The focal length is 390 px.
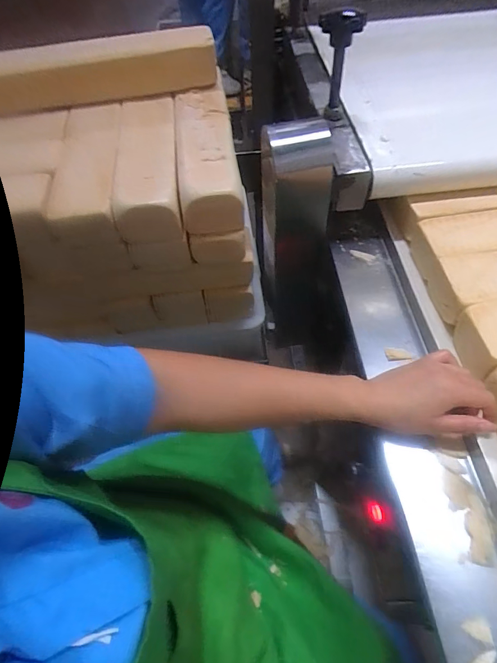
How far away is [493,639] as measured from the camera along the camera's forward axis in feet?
1.04

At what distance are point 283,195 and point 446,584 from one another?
0.56 m

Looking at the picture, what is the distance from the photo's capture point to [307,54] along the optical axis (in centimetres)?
73.4

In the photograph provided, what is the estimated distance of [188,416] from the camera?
382 mm

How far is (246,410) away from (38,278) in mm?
373

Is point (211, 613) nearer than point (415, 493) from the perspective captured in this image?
No

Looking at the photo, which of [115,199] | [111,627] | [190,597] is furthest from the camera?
[115,199]

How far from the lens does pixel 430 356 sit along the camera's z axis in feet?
1.40

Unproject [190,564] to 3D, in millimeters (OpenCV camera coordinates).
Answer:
(-67, 272, 454)

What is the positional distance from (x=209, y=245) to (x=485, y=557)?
0.44 meters

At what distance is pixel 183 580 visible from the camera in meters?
0.43

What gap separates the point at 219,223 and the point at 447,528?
40.6cm

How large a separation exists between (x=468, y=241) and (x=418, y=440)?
0.27 metres

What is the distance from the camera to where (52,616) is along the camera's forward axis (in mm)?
244

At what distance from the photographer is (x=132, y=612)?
265mm

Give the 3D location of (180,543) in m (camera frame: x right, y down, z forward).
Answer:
(-0.081, 0.250, 0.461)

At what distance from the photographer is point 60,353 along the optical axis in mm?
308

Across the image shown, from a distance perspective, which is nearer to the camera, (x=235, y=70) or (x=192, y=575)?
(x=192, y=575)

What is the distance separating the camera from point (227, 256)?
0.53m

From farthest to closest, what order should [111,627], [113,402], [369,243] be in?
1. [369,243]
2. [113,402]
3. [111,627]

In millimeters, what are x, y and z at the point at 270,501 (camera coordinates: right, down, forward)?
(36, 282, 646)

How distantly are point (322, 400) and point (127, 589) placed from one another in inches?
9.01
